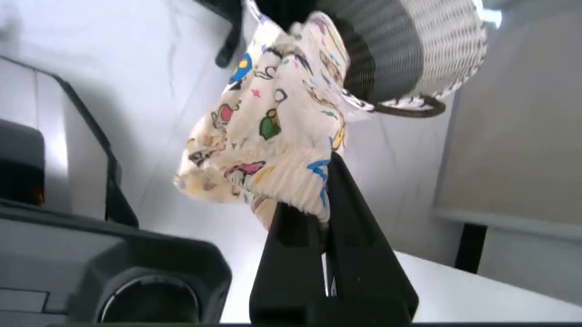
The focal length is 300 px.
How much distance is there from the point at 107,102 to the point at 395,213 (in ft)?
3.267

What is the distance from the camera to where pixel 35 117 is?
44.5cm

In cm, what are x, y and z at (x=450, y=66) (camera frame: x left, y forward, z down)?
(-37.2, 66.9, -22.1)

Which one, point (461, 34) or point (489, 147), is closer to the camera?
point (461, 34)

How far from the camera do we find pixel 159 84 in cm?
76.9

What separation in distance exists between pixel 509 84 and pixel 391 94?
649mm

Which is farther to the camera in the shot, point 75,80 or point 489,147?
point 489,147

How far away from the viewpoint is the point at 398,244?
3.635ft

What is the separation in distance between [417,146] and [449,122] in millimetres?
217

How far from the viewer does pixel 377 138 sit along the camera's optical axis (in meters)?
1.072

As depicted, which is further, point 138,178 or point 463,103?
point 463,103

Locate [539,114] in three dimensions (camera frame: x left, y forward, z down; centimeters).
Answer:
(-85.4, 98.3, -16.2)

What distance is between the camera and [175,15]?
31.03 inches

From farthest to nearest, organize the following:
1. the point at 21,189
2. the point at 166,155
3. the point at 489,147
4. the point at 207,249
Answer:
1. the point at 489,147
2. the point at 166,155
3. the point at 21,189
4. the point at 207,249

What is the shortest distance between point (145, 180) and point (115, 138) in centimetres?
12.4

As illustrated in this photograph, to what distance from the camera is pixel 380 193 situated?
1077mm

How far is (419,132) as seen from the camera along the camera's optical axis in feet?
3.806

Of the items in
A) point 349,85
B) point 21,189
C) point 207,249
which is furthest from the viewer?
point 349,85

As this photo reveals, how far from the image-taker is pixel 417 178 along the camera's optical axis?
115.6 cm

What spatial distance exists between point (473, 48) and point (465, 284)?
50.4cm

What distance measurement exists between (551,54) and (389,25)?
0.710 meters

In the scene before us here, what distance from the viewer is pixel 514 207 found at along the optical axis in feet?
3.176

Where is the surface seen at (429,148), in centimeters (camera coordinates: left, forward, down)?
(-57.0, 118.2, -5.7)
